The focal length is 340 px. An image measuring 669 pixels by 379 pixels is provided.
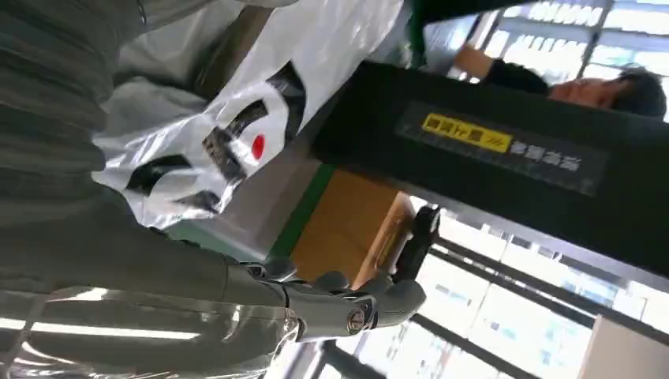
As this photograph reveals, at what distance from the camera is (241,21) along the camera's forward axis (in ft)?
0.63

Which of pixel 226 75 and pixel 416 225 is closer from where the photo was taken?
pixel 226 75

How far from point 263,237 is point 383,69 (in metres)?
0.27

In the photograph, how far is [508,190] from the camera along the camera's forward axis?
34.1cm

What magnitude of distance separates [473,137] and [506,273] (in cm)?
284.0

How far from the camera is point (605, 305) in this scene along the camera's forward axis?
8.146 feet

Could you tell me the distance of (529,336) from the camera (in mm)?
2600

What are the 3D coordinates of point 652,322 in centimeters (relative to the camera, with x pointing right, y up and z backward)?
(218.8, -90.2, -233.8)

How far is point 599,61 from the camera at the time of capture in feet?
10.83

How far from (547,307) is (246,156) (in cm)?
306.2

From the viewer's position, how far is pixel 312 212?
0.57m

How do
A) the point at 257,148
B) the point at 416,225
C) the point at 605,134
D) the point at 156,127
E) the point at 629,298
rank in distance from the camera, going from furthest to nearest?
the point at 629,298 > the point at 416,225 > the point at 605,134 > the point at 257,148 > the point at 156,127

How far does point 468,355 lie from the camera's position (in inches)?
105.66

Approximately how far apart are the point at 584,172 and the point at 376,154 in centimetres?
20.8

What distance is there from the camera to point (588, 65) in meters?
3.33

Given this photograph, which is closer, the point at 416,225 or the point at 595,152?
the point at 595,152

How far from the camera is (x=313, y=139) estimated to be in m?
0.44

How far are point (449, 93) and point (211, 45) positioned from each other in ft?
0.98

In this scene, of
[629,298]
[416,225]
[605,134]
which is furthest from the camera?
[629,298]

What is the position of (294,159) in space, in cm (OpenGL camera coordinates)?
(-5.0, 4.1, -42.5)

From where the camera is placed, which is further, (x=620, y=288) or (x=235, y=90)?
(x=620, y=288)

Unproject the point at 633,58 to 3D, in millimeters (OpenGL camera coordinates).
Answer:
(2815, 1265, -3194)

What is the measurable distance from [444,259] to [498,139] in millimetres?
2881
